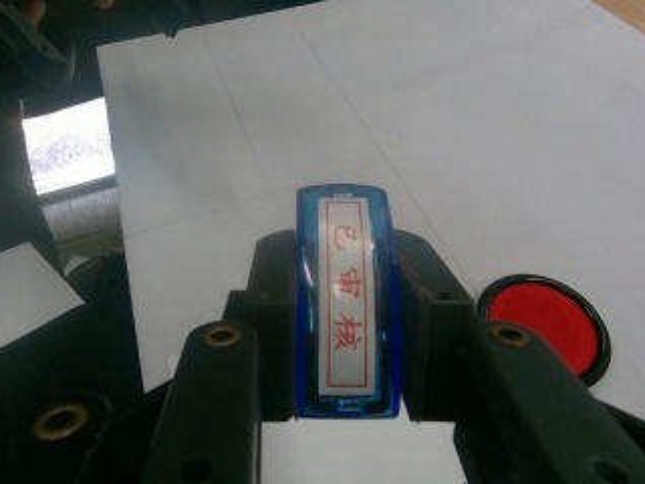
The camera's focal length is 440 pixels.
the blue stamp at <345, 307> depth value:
8.7 centimetres
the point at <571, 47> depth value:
41.6 centimetres
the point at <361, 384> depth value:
8.5 centimetres
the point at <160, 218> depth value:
30.4 centimetres
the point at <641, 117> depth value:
36.0 centimetres
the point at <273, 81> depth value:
39.3 centimetres
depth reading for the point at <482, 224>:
29.9 centimetres
